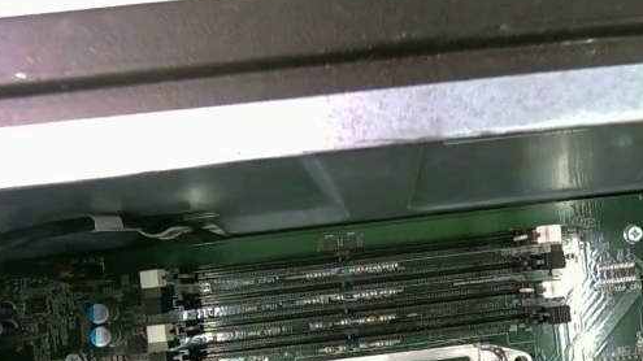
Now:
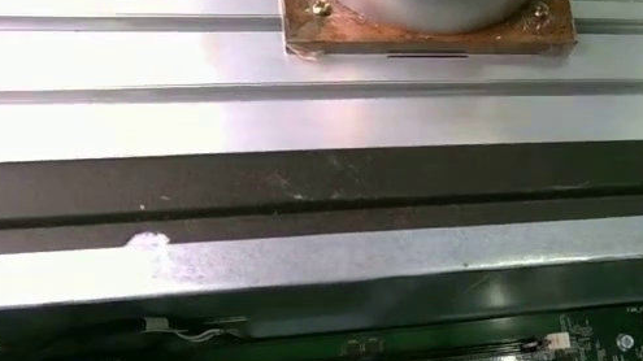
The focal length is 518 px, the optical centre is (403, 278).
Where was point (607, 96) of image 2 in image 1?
out of view
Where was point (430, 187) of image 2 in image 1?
moved
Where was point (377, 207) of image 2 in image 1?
moved
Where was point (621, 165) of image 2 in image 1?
moved
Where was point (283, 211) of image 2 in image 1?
moved
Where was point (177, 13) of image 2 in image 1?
out of view
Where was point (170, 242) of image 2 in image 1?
moved
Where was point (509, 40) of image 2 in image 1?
out of view
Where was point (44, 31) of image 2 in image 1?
out of view
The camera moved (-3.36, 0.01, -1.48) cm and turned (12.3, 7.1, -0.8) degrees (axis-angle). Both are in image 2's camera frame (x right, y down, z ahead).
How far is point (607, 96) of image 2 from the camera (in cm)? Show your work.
Same point in image 1: out of view, so can't triangulate
Depth ≈ 28.4 cm
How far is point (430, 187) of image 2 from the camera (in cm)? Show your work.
Same point in image 1: it moved, so can't triangulate
Depth ≈ 7.1 cm
